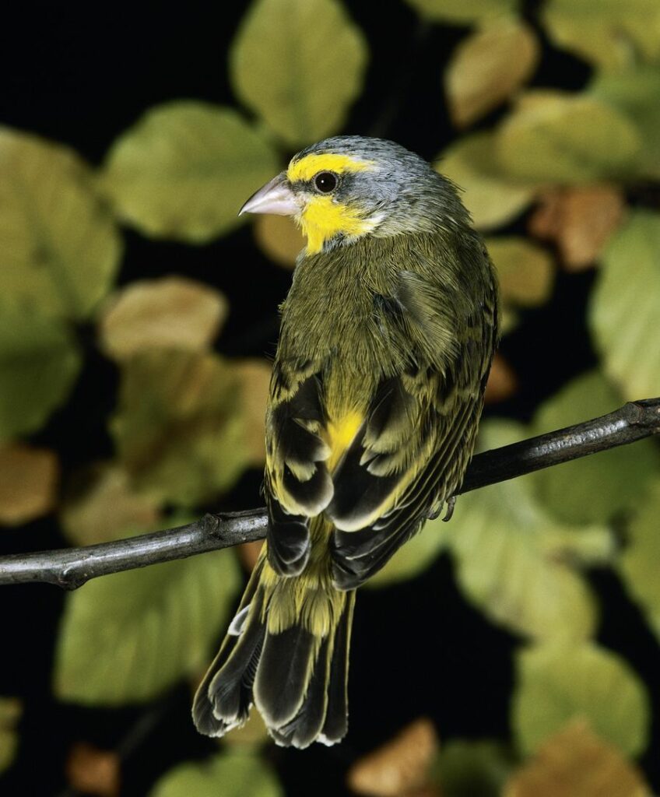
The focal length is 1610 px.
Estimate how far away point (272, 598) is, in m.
0.290
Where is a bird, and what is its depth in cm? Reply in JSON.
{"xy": [356, 418], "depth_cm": 28.7}
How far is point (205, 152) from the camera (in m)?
0.381
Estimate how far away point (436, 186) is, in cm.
34.7
